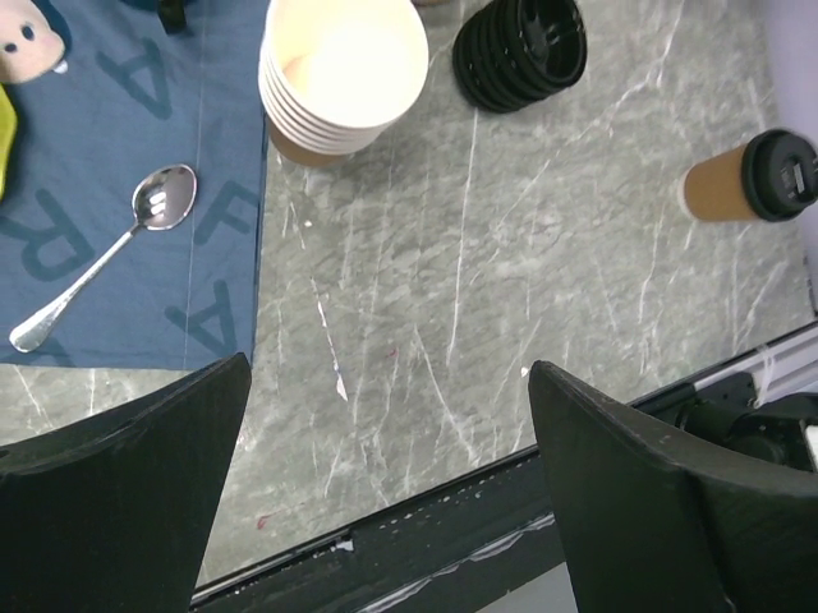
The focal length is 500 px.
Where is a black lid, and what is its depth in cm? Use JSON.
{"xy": [780, 165], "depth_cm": 45.3}
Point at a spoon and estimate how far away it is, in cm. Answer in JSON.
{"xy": [166, 192], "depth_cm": 36.0}
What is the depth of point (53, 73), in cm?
34.5
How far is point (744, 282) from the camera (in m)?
0.585
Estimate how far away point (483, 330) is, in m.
0.469
